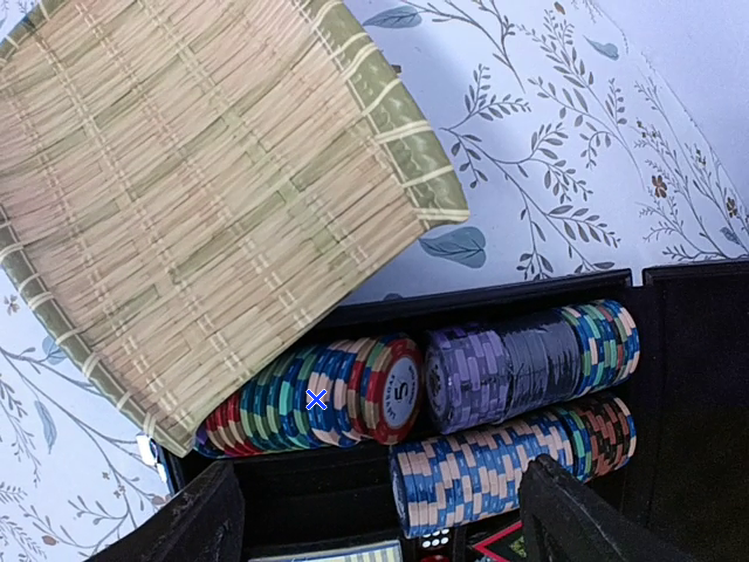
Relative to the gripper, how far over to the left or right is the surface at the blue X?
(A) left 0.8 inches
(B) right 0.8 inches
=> A
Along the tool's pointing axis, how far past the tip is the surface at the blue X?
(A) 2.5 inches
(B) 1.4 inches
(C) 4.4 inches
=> B
